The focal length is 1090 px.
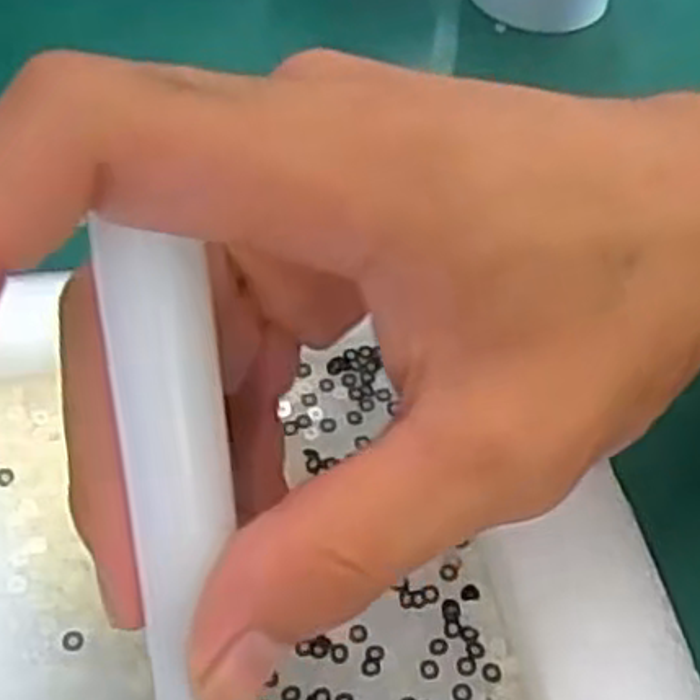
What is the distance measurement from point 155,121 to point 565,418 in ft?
0.234

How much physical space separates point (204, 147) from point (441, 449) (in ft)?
0.178

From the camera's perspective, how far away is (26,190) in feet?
0.445

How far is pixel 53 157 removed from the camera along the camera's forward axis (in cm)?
13.5

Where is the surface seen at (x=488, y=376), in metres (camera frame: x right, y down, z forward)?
(0.020, 0.004, 0.157)

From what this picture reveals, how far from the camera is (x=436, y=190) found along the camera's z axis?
148 mm

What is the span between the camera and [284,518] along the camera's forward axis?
0.160 metres

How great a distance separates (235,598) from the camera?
0.158 metres

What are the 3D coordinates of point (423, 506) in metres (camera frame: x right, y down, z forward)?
(0.011, 0.022, 0.158)

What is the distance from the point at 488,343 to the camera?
15.7cm

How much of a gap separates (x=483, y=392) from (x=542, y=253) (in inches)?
0.85

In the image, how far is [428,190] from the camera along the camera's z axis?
14.8 cm

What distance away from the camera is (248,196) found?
143 millimetres

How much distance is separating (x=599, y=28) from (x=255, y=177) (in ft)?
0.868

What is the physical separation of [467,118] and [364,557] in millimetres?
65

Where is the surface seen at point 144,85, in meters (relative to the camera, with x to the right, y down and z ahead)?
(-0.026, -0.033, 0.138)

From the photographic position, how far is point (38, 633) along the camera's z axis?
0.701 ft
